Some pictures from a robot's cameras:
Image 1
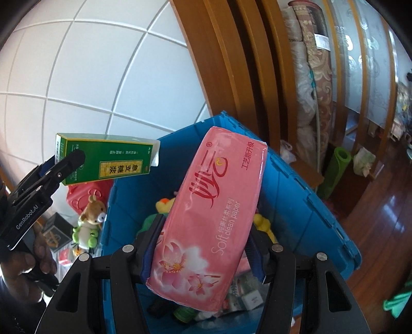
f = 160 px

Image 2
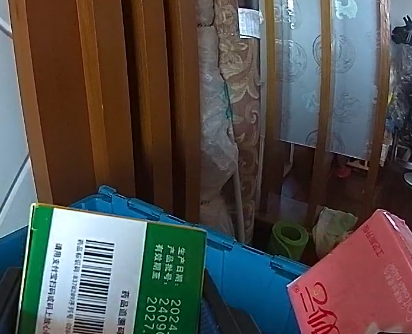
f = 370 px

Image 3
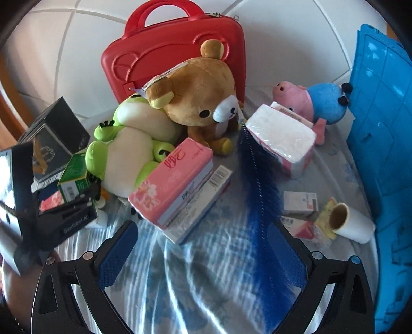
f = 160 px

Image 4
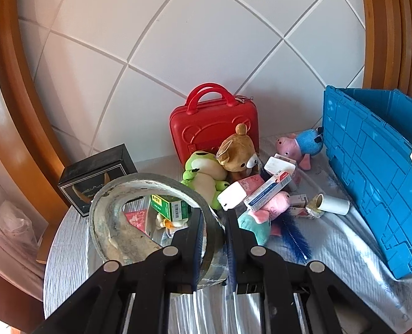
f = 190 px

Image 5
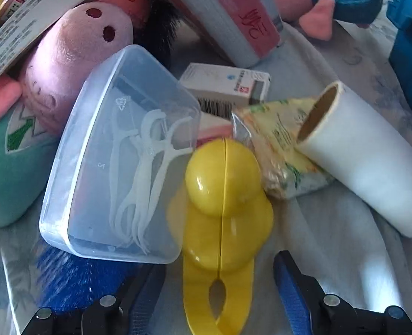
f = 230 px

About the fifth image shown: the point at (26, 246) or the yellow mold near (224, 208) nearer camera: The yellow mold near (224, 208).
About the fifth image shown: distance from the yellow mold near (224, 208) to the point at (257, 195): 16 millimetres.
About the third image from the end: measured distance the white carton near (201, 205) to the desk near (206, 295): 123 millimetres.
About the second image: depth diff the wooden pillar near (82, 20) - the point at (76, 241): 529 millimetres.
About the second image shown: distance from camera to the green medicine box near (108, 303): 95 millimetres.
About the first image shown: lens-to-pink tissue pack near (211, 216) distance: 88 millimetres.
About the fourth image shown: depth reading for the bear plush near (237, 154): 533 millimetres.
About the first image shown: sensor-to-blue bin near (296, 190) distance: 235 millimetres.
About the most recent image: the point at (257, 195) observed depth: 97 millimetres.
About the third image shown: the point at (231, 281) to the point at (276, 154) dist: 165 millimetres.
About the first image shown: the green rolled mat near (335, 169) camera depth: 856 millimetres.
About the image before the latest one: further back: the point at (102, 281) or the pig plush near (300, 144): The pig plush near (300, 144).
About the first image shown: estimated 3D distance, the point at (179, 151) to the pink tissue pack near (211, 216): 501 millimetres.
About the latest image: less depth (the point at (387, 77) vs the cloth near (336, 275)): The cloth near (336, 275).
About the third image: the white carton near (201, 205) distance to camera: 200 millimetres.
